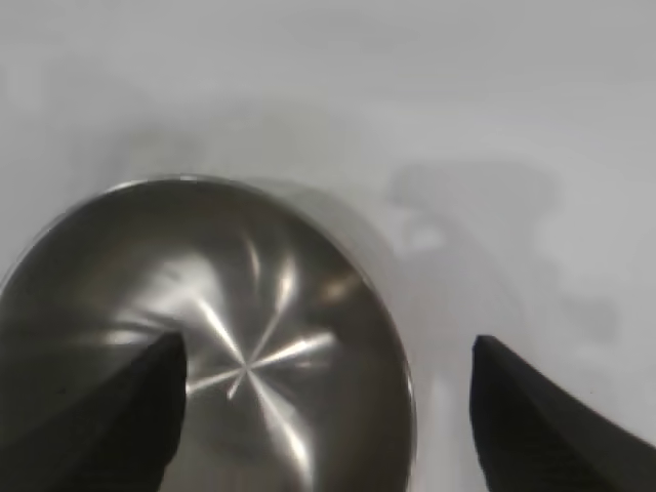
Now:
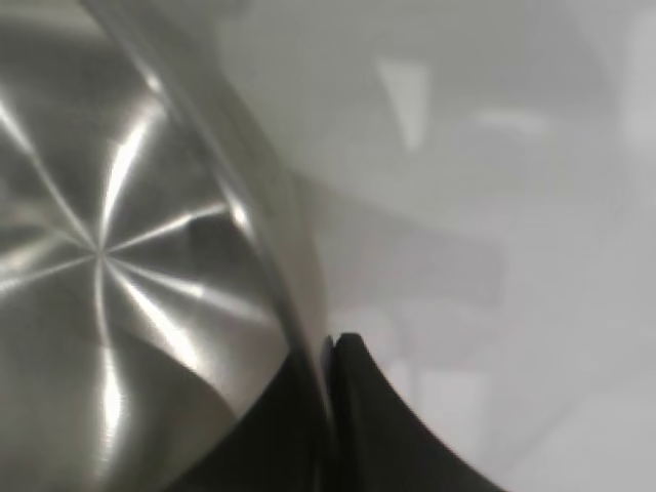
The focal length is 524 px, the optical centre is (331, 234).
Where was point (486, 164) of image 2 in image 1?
[424, 328]
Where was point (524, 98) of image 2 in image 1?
[442, 294]
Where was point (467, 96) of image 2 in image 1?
[413, 290]
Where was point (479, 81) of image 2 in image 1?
[419, 283]
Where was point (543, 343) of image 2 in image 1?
[461, 443]
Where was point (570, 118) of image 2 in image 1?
[466, 306]
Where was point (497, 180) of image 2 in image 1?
[431, 338]
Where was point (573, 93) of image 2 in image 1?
[467, 293]
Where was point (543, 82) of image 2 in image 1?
[452, 286]
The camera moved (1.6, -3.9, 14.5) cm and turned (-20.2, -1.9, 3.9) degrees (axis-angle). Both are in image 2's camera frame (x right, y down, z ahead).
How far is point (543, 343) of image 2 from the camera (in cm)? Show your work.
In image 1: (461, 443)
Lens distortion: small
Without the rotation = (461, 443) rotated by (20.2, 1.9, -3.9) degrees = (477, 240)
Parallax in y = 240 - 343 = -103 px
Pixels from centre = 240 - 234 = 6 px
Depth = (focal length × move down - pixels from centre × move ahead) / parallax = (524 × (-3.9) - 6 × 14.5) / (-103) = (-2043.6 - 87) / (-103) = -2130.6 / (-103) = 20.7 cm
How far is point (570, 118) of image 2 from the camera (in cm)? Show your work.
In image 1: (466, 306)
Lens distortion: small
Without the rotation = (466, 306) rotated by (20.2, 1.9, -3.9) degrees = (486, 109)
Parallax in x = 486 - 570 = -84 px
Pixels from centre = 486 - 331 = 155 px
Depth = (focal length × move right - pixels from centre × move ahead) / parallax = (524 × 1.6 - 155 × 14.5) / (-84) = (838.4 - 2247.5) / (-84) = -1409.1 / (-84) = 16.8 cm
